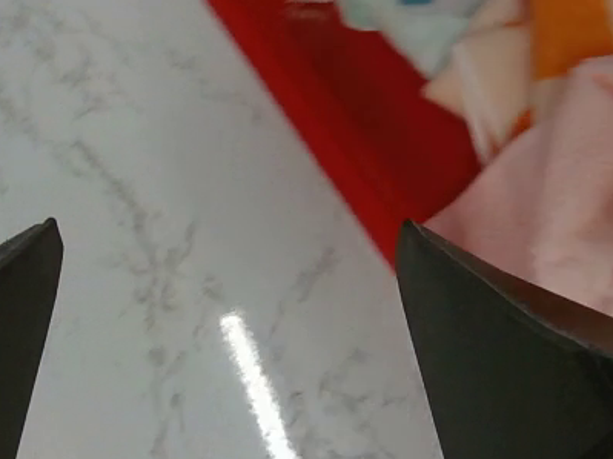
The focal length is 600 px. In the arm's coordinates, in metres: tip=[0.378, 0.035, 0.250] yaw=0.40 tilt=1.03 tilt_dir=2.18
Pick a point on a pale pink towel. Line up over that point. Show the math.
Pale pink towel: pixel (601, 206)
Going straight down, the gripper lands at: (355, 235)
Error right in the image ≈ 0.115 m
Error up in the image ≈ 0.011 m
Image right, in the arm's axes = (cos(yaw), sin(yaw)) = (cos(0.40), sin(0.40)) = (0.921, 0.389)
Image up, in the arm's axes = (-sin(yaw), cos(yaw)) = (-0.389, 0.921)
Move = error right · image right + error up · image up = 0.115 · (0.921, 0.389) + 0.011 · (-0.389, 0.921) = (0.102, 0.055) m
New position = tip + move = (0.378, 0.035) + (0.102, 0.055) = (0.480, 0.090) m
Distance to move = √(0.102² + 0.055²) = 0.116 m
Already lined up (within 0.02 m)? 0.116 ≥ 0.02, so no
